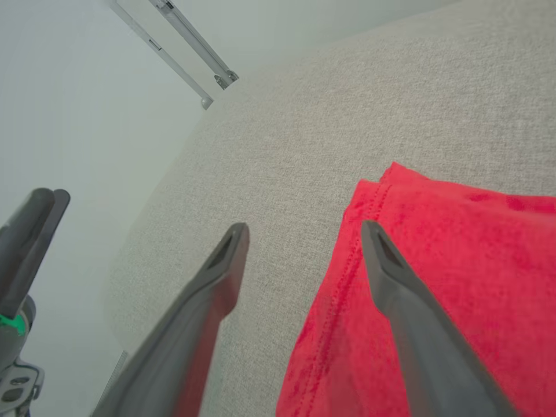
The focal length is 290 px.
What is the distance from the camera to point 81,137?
70.7 cm

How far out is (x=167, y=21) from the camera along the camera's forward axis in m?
0.90

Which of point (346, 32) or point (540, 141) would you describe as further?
point (346, 32)

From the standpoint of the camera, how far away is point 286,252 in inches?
9.31

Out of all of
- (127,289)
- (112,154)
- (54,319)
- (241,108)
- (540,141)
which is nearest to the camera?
(540,141)

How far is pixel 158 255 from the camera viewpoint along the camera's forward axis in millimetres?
370

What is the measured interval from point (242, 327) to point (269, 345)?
1.30 inches

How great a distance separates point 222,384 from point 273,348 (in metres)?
0.06

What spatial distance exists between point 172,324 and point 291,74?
40.9 centimetres

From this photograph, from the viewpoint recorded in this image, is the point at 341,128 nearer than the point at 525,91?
No

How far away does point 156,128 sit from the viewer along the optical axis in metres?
0.85

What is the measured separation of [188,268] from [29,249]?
0.18 m

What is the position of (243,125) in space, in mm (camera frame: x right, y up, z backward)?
(-48, 116, -404)

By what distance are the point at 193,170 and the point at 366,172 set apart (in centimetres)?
28.7

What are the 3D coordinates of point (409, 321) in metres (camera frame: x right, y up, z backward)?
(0.032, -0.028, -0.068)

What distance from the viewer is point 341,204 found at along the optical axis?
224mm

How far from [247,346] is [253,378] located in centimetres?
2.3

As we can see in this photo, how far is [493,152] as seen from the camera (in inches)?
6.71

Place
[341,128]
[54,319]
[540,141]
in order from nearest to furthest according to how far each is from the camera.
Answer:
[540,141]
[341,128]
[54,319]

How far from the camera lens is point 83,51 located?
0.71 m

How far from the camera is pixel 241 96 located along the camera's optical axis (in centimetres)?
47.8

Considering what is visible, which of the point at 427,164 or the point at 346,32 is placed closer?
the point at 427,164

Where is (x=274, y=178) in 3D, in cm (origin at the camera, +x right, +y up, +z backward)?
(-0.3, 3.1, -29.4)
